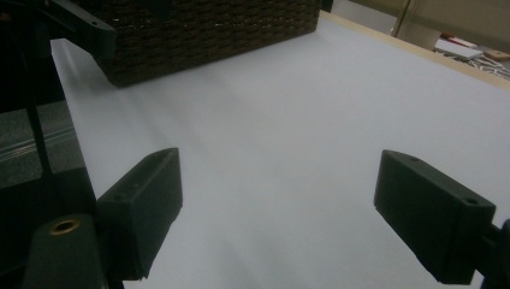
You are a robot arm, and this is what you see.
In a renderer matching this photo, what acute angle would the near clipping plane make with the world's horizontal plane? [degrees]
46

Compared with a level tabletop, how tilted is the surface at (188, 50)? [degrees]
88

